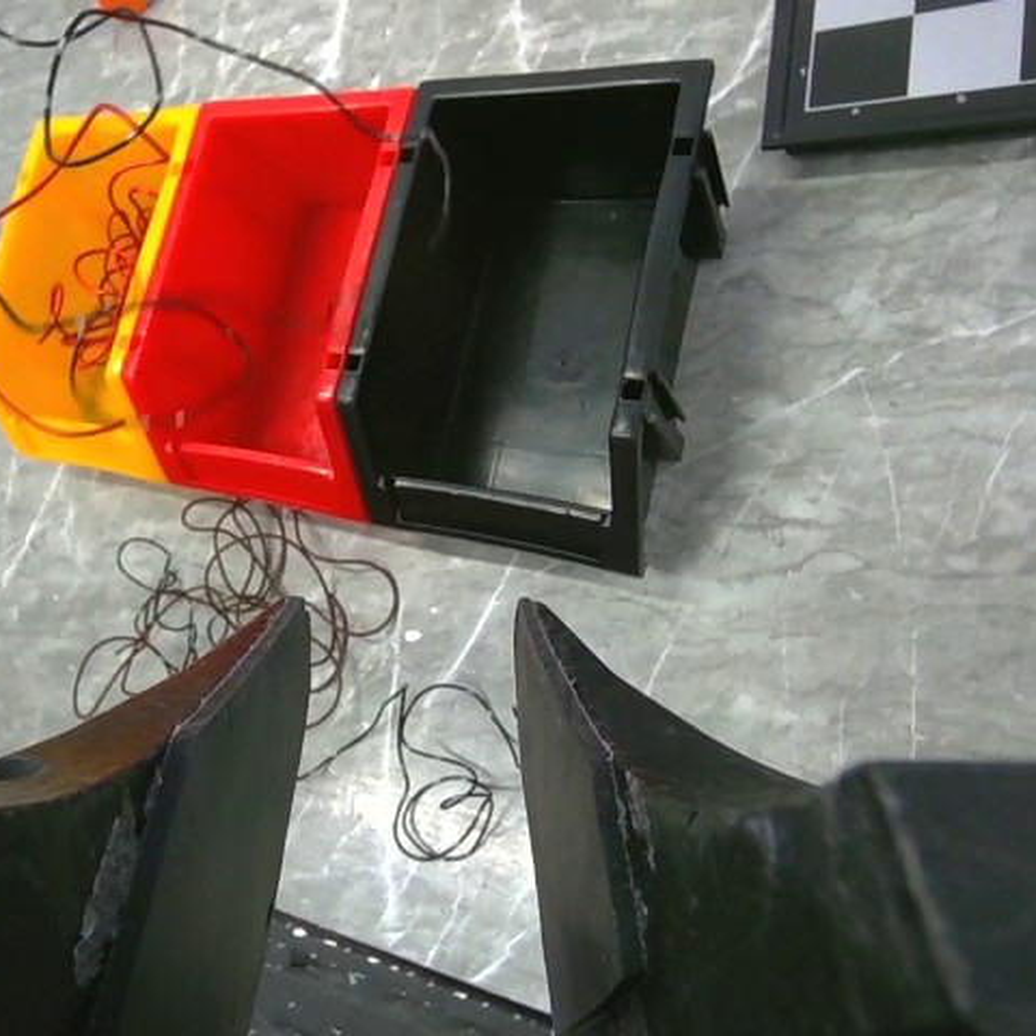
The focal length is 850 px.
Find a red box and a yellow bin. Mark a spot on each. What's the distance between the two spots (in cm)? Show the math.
Red box: at (281, 195), depth ~ 44.5 cm
Yellow bin: at (61, 225), depth ~ 46.9 cm
Offset across the image ~ 12.7 cm
Depth offset = 46.9 - 44.5 = 2.4 cm
Distance = sqrt(offset across the image**2 + depth offset**2) = sqrt(12.7**2 + 2.4**2) = 12.9 cm
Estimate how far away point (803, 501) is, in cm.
32.5
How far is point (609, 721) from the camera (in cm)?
9.1
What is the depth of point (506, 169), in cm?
37.6
